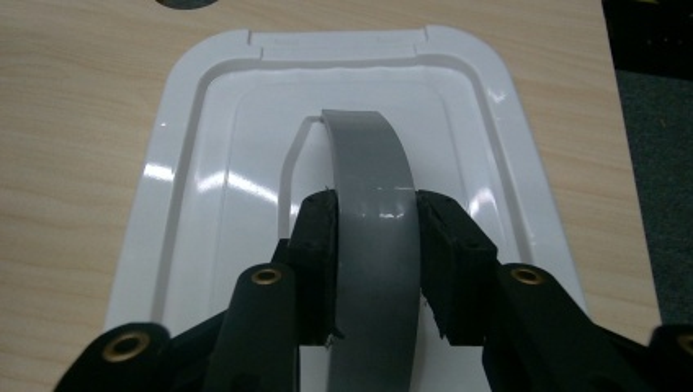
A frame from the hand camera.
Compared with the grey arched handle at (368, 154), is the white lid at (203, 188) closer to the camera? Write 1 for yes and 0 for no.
0
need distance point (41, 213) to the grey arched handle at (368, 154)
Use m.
0.145 m
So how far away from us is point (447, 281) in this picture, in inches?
3.0 in
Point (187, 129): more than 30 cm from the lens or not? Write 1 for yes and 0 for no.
0
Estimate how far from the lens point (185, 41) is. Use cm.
19.5 cm
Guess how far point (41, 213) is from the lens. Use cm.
15.1 cm
